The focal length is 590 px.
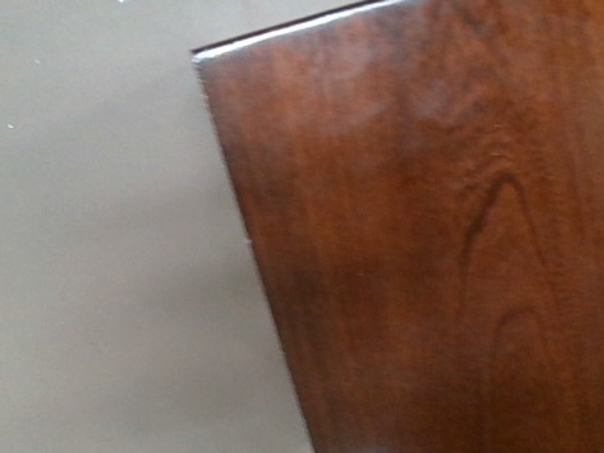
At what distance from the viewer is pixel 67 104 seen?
20.73 inches

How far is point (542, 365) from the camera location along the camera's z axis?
39.4 cm

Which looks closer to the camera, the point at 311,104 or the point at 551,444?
the point at 311,104

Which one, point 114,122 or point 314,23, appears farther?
point 114,122

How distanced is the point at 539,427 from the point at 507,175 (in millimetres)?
183

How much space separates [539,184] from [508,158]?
0.084ft

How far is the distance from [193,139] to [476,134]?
282mm

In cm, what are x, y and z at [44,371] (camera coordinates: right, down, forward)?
(-26.9, 15.2, 59.5)

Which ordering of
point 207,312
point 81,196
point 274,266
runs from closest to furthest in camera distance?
1. point 274,266
2. point 81,196
3. point 207,312

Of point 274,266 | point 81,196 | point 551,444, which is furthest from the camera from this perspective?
point 81,196

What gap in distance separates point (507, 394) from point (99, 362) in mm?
403

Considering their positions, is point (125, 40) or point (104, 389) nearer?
point (125, 40)

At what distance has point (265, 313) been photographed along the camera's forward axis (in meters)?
0.595

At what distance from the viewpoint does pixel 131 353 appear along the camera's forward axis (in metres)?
0.597

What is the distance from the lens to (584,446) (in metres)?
0.415

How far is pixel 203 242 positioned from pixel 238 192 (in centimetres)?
23.4

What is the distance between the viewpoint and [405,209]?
0.356 m

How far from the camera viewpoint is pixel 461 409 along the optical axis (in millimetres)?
399

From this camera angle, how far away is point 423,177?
0.351 m

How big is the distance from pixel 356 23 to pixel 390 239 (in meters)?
0.125

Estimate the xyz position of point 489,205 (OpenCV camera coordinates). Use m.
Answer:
(0.112, -0.012, 0.359)

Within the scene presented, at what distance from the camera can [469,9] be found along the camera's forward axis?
328 mm

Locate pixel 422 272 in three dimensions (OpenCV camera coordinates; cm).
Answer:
(7.4, 2.9, 36.8)
